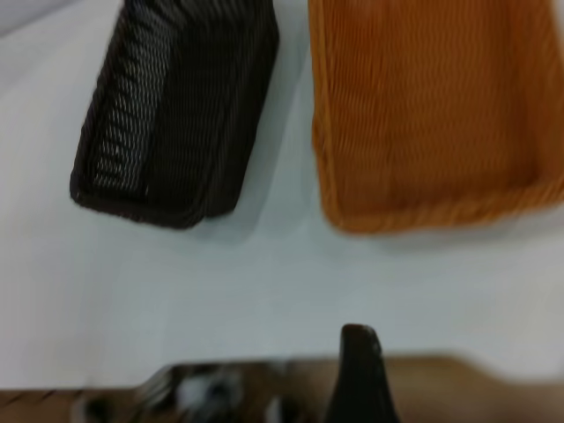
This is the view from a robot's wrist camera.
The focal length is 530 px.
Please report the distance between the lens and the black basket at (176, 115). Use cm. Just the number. 66.9
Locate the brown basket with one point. (432, 106)
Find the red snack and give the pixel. Can't see any red snack
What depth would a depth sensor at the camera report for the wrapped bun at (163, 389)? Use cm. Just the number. No wrapped bun in view
